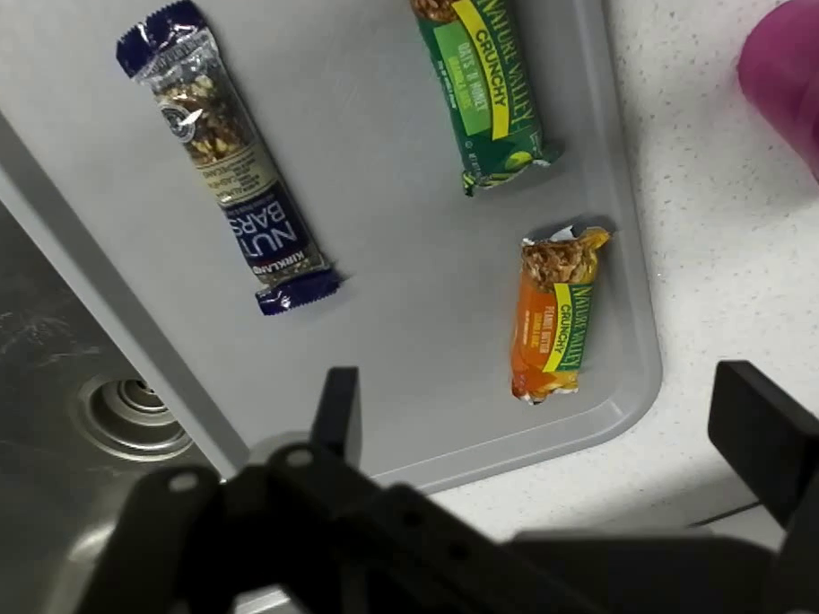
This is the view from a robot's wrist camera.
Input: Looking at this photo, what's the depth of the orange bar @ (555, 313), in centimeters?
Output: 38.1 cm
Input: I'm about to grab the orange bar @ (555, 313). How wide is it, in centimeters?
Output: 4.3 cm
